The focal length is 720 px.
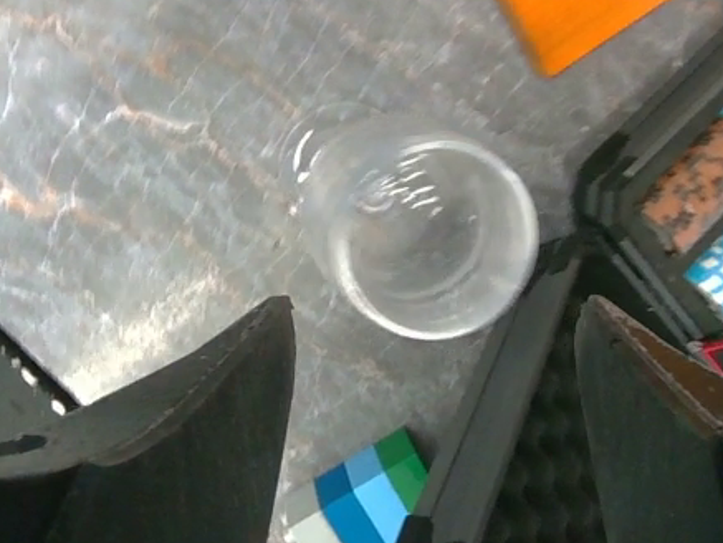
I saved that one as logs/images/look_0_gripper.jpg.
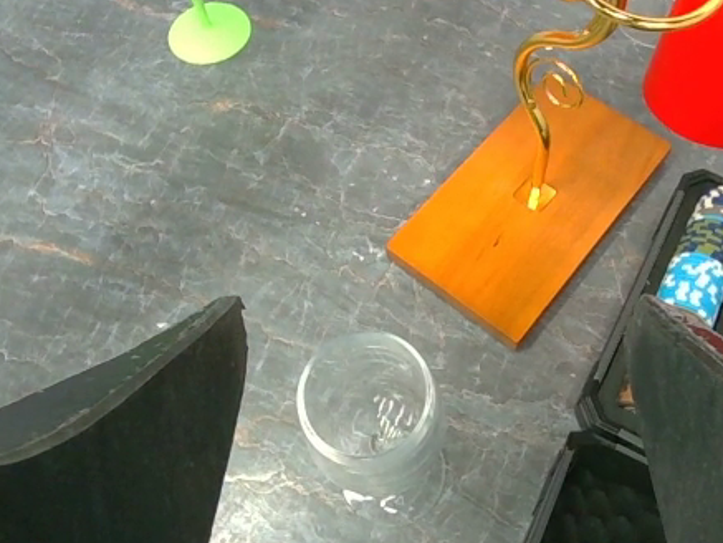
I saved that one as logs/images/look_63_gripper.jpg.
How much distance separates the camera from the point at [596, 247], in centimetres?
52.7 cm
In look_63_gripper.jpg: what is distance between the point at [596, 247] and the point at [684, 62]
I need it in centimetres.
21.9 cm
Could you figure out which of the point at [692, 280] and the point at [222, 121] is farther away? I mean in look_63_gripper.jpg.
the point at [222, 121]
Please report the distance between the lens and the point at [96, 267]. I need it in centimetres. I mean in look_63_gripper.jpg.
56.4 cm
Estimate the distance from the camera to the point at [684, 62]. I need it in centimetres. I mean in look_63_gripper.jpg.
32.6 cm
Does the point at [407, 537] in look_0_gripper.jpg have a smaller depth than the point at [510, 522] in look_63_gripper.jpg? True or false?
true
